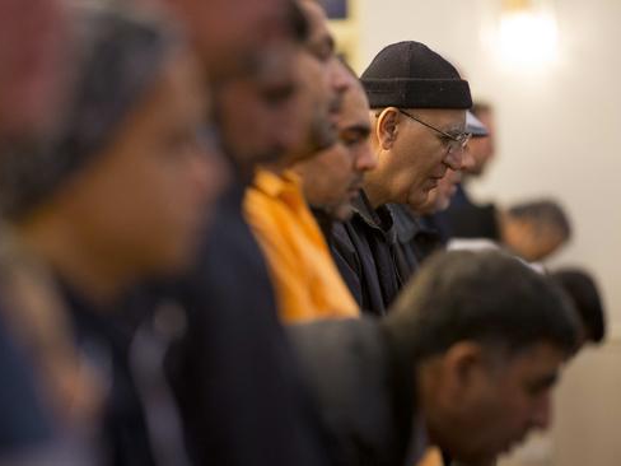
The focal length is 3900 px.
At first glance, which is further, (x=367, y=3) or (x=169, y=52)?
(x=367, y=3)

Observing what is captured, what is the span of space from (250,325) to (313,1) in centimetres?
173

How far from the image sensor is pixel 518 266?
21.3 ft

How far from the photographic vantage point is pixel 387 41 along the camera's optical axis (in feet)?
68.5

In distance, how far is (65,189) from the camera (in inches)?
159

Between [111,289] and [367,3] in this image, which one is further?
[367,3]

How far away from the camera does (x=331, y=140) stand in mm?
7052

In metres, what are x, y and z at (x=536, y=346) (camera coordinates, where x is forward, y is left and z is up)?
(6.47, -0.37, -0.19)

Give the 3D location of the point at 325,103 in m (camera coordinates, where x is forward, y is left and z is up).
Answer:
(6.62, -0.02, 0.22)

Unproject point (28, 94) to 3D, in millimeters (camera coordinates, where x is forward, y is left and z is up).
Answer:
(3527, 255, 125)

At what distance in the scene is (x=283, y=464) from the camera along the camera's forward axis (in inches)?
203

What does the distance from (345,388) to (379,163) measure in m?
3.62

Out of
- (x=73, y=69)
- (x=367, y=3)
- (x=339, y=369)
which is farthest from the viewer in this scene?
(x=367, y=3)

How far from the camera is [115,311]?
4.55m

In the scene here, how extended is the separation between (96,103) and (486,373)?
2.43 meters

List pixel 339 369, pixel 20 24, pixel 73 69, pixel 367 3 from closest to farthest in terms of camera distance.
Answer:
pixel 20 24 < pixel 73 69 < pixel 339 369 < pixel 367 3

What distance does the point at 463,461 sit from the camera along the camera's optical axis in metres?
6.94

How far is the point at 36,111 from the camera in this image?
359cm

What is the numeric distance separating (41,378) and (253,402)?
145 cm

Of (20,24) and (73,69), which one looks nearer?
(20,24)

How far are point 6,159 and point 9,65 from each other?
0.59m

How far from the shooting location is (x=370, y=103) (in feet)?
33.5

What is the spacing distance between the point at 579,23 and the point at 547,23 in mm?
185
